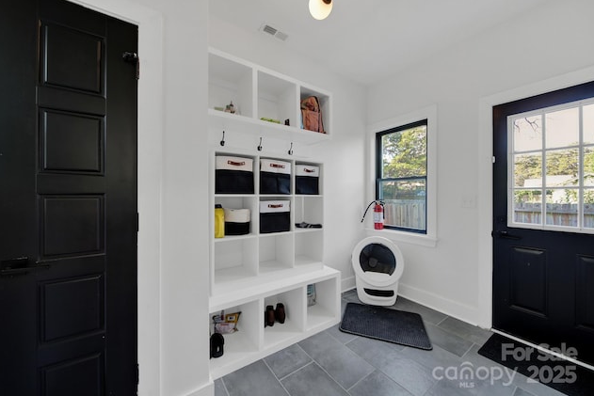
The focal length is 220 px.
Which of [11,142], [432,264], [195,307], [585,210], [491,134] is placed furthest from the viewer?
[432,264]

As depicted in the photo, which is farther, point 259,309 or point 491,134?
point 491,134

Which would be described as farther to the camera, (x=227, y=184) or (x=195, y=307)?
(x=227, y=184)

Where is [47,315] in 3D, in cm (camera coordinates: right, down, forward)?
(-112, 53, 101)

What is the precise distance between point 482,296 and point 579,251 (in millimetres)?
785

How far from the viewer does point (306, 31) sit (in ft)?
7.17

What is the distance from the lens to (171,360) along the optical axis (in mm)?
1248

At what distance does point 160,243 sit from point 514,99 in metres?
2.95

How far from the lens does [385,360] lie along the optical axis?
1688 millimetres

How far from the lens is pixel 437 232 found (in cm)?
248

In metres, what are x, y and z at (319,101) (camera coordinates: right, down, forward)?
(0.24, -1.02, 2.36)

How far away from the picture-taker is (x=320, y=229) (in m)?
2.29

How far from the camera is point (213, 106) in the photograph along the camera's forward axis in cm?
201

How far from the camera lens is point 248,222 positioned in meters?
1.94

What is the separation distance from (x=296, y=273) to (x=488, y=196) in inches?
76.3

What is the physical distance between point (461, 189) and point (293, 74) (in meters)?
2.15

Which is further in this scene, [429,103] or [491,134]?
[429,103]

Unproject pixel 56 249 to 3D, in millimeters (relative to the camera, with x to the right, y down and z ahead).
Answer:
(-1089, 235, 1021)

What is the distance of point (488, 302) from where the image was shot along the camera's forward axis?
210 cm

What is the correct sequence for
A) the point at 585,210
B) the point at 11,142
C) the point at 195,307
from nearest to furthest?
the point at 11,142
the point at 195,307
the point at 585,210

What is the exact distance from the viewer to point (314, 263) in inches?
88.7

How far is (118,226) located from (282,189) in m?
1.22

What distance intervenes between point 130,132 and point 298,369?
1854mm
